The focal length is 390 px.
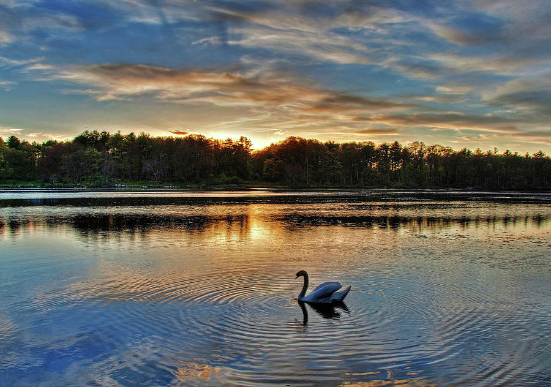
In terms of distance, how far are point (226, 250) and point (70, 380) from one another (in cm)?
1167

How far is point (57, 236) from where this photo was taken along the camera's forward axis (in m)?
22.1

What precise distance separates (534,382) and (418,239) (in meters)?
16.1

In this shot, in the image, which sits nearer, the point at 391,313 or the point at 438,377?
the point at 438,377

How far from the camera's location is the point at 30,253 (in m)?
17.2

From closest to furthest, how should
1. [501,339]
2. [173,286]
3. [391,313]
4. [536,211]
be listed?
1. [501,339]
2. [391,313]
3. [173,286]
4. [536,211]

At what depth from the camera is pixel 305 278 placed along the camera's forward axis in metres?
10.6

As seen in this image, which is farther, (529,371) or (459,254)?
(459,254)

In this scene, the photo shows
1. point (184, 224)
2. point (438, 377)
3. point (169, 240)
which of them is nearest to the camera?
point (438, 377)

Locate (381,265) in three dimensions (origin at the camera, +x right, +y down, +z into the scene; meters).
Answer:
(4.01, 2.73, 14.88)

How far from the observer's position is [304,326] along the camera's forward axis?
8.61 m

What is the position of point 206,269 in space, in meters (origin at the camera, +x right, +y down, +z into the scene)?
(-2.47, 2.71, 13.93)

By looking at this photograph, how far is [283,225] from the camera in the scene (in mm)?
27797

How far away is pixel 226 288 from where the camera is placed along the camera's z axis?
11.5 metres

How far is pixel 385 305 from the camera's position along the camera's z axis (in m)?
10.1

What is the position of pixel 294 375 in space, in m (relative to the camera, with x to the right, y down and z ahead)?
(0.31, 3.00, 6.46)

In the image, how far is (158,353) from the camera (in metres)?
7.29

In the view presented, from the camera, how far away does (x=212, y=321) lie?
8781 mm

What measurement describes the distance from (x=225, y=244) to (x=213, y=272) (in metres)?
6.46

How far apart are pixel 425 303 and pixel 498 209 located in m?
39.0

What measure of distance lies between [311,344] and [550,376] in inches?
159

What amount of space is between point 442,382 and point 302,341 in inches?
102

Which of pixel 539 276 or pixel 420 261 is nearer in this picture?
pixel 539 276
